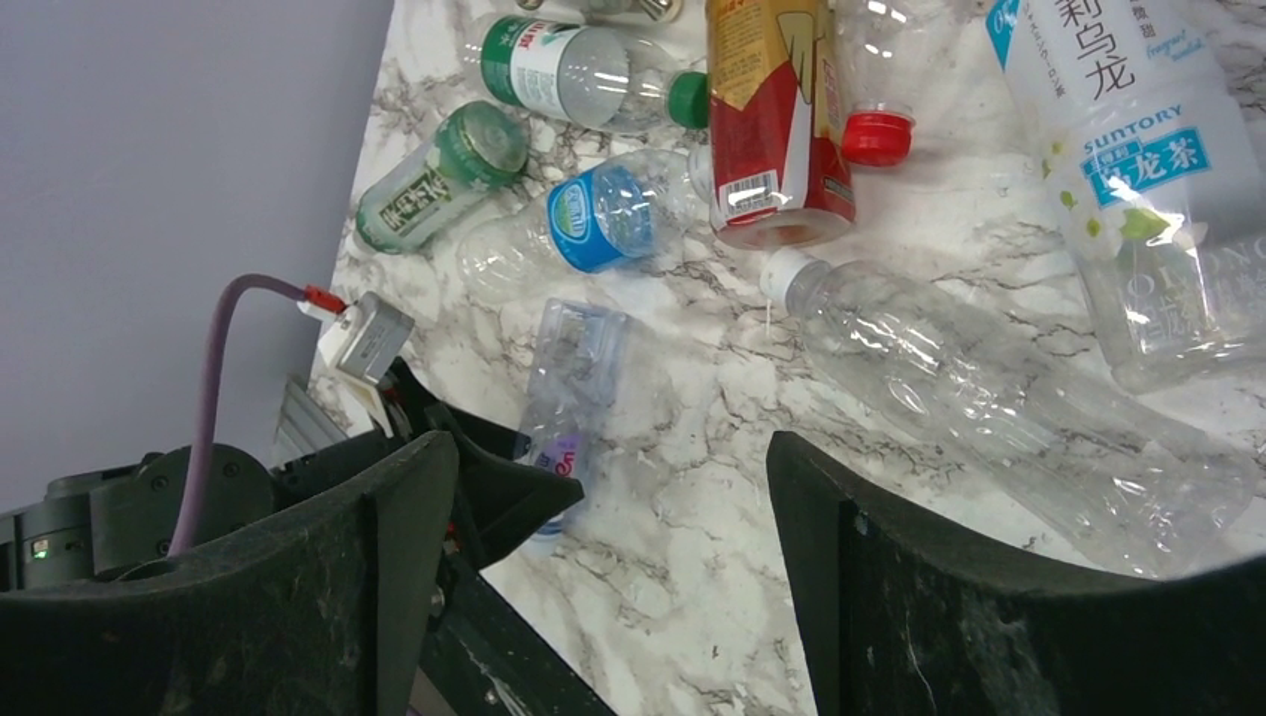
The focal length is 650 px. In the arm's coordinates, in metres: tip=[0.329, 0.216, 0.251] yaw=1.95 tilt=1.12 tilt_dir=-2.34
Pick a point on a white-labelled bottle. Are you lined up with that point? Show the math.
White-labelled bottle: at (1142, 164)
Spot straight below the gripper: (917, 428)
Error right in the picture ≈ 0.100 m
Error up in the picture ≈ 0.094 m
Picture right, in the arm's axes = (cos(yaw), sin(yaw)) = (cos(1.95), sin(1.95)) = (-0.370, 0.929)
Picture up, in the arm's axes = (-sin(yaw), cos(yaw)) = (-0.929, -0.370)
Move = error right · picture right + error up · picture up = 0.100 · (-0.370, 0.929) + 0.094 · (-0.929, -0.370) = (-0.124, 0.058) m
Target = tip + move = (0.329, 0.216) + (-0.124, 0.058) = (0.205, 0.274) m
Length of the move = √((-0.124)² + 0.058²) = 0.137 m
Lined up (within 0.02 m)? 0.137 ≥ 0.02, so no
